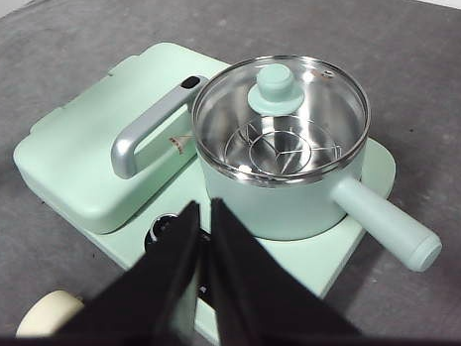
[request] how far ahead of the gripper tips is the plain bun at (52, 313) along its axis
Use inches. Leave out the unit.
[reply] 8.1
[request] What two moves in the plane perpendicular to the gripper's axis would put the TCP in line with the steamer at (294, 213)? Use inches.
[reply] right by 3.0 / down by 5.7
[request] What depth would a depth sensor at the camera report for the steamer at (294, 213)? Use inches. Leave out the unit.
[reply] 14.7
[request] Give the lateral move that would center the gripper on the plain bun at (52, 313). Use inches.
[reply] left by 5.4
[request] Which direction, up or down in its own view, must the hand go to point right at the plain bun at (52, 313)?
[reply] down
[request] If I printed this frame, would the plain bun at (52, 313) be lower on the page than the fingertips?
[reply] yes
